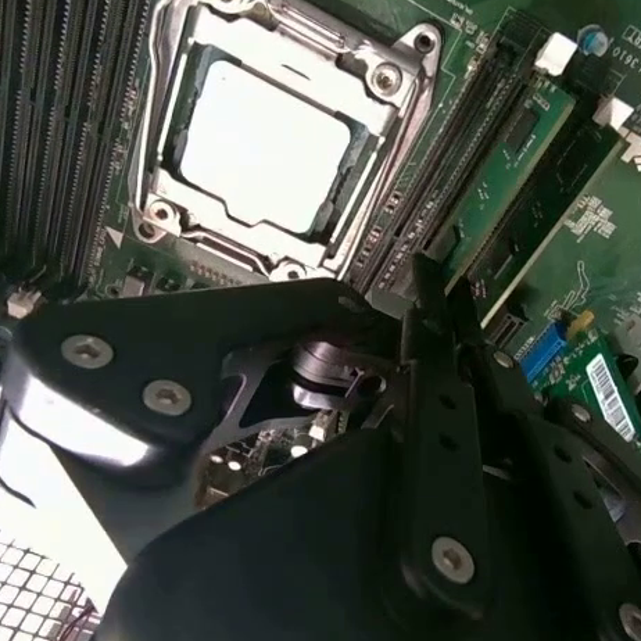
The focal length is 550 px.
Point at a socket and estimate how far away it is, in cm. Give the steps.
Position in the image: (262, 142)
Edge pixels: (154, 101), (400, 164)
Size in the image = √((400 − 154)² + (164 − 101)²) = 254 px
Physical size ≈ 7.5 cm
Distance from the camera = focal length × physical size ÷ size in the image = 550 × 7.5 ÷ 254 = 16.2 cm
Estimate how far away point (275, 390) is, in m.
0.110
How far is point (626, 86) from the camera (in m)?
0.151
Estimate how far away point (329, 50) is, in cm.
14.7
